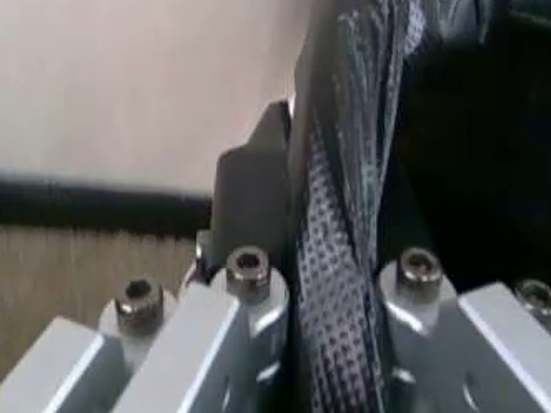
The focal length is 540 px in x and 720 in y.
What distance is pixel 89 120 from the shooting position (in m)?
0.42

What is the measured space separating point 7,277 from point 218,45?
9.61 inches

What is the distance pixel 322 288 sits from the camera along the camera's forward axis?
9.1cm

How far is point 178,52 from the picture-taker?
15.55 inches

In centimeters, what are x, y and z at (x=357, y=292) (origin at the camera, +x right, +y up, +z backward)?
(1.3, -1.0, -9.1)

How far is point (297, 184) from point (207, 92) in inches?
13.25

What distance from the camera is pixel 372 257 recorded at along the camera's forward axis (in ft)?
0.30

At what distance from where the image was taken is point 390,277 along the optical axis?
0.09 meters

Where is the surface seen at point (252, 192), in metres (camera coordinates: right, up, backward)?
(-0.005, 0.002, -0.109)

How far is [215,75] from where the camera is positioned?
0.42 m

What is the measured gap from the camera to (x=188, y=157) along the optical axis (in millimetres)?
469

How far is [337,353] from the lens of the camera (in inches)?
3.52

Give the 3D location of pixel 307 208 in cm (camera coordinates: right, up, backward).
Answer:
(0.6, 0.0, -9.5)

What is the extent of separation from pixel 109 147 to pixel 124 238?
9.4 cm

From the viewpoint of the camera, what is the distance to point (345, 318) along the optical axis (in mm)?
90
